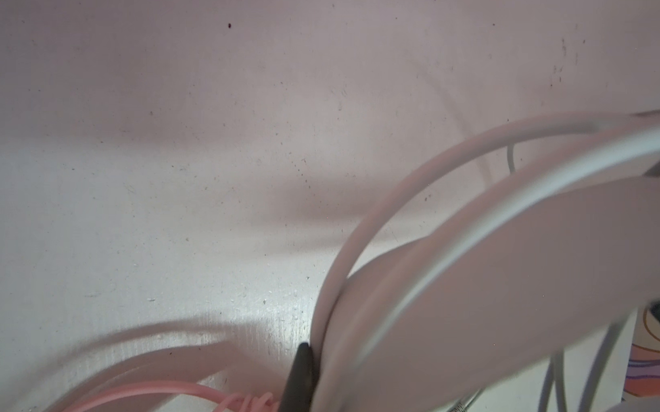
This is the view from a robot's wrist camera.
Is the spot at (x=96, y=311) at a shallower depth than the spot at (x=498, y=400)? True or false?
True
Work out how far the spot at (x=103, y=42) is from the camera's viewpoint. Measure in inches.
5.4 in
Is it the spot at (x=73, y=44) or the spot at (x=257, y=341) that's closer to the camera?
The spot at (x=73, y=44)
Report the depth value at the spot at (x=213, y=123). Measure in inches.
6.5 in
Looking at this photo, what's the depth of the spot at (x=143, y=346)? Measure in inches.
6.5 in
Based on this photo, what's the distance between the spot at (x=213, y=123) and the spot at (x=96, y=311)? Measure in inches.
4.9 in
how far is it the spot at (x=143, y=346) to the spot at (x=498, y=400)
Measure in inches.
15.6 in
